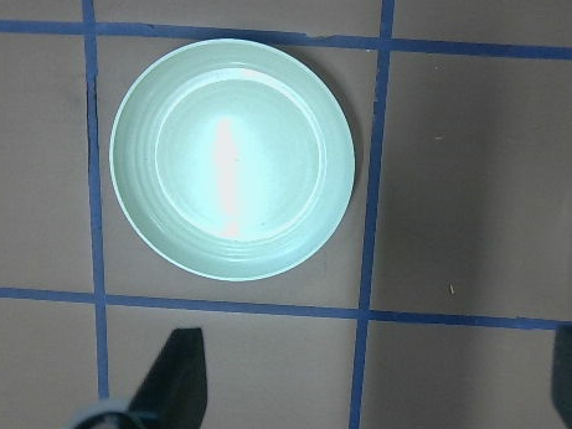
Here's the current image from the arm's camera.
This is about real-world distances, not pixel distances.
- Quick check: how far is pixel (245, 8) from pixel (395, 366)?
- 33.6 centimetres
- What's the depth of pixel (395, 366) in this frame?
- 51.5 centimetres
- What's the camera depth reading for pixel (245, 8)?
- 46.7 centimetres
